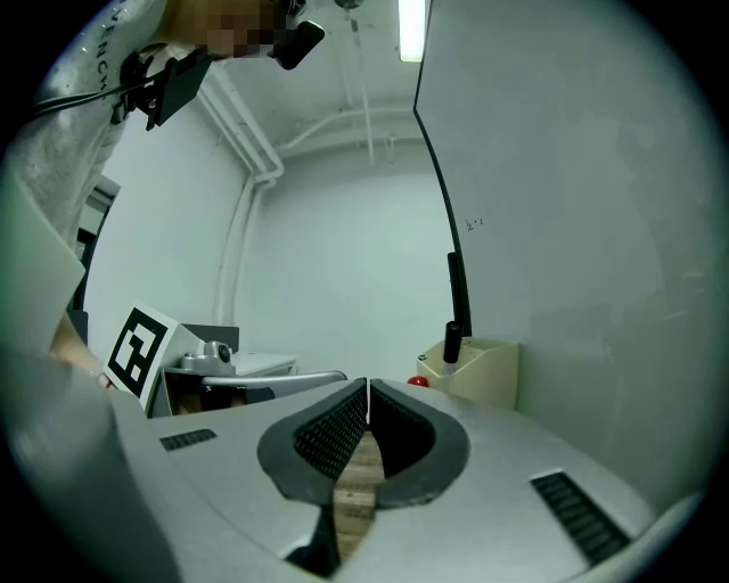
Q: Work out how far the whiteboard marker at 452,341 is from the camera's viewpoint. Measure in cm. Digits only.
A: 15
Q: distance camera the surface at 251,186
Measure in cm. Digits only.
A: 173
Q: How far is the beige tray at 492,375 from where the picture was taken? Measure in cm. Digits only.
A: 15
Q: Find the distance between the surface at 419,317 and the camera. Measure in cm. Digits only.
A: 161
